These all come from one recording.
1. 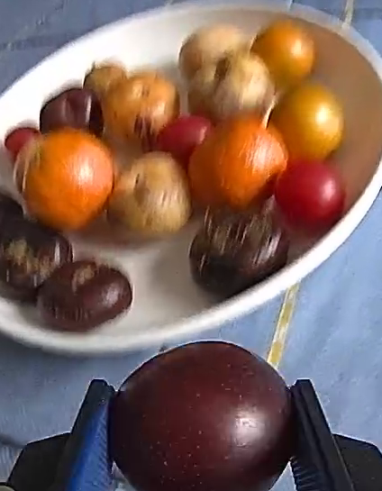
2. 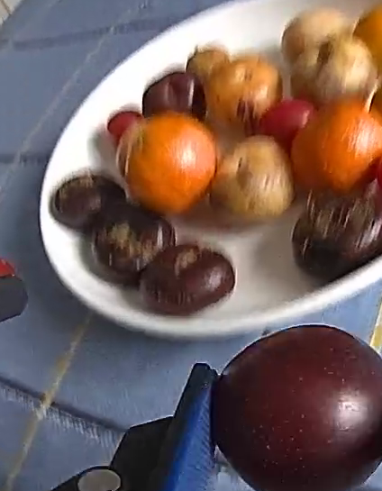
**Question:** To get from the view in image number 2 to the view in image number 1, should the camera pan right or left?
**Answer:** right

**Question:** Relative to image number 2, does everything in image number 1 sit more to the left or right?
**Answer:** left

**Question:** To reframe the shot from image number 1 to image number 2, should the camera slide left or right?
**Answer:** left

